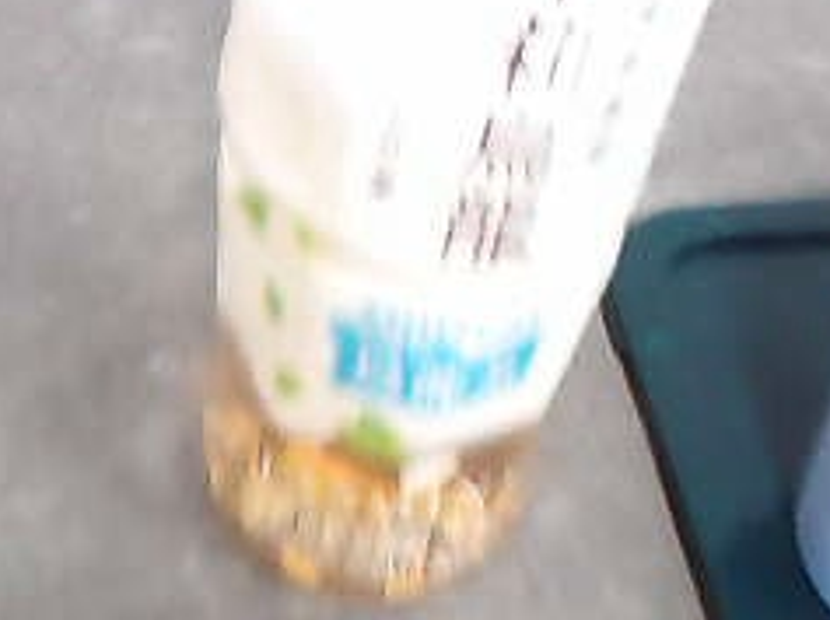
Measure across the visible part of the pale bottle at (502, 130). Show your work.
Physical size ~ 6.5 cm
Edges: (219, 114), (656, 139)
Size in pixels = sqrt((656 - 219)**2 + (139 - 114)**2) = 438 px
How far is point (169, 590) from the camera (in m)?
0.310
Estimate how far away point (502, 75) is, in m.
0.197
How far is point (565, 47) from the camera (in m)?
0.194
